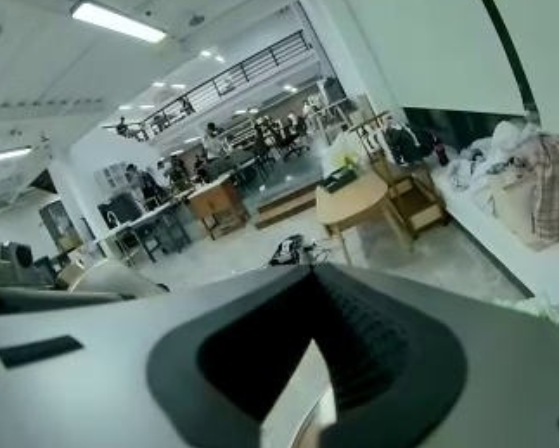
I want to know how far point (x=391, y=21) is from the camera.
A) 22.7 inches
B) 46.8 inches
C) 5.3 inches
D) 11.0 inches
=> B
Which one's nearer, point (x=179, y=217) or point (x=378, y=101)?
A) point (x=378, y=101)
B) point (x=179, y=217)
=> A
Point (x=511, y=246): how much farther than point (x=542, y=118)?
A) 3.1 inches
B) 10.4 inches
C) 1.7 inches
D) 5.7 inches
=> B
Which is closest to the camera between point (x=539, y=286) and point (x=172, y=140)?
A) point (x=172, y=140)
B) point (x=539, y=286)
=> B
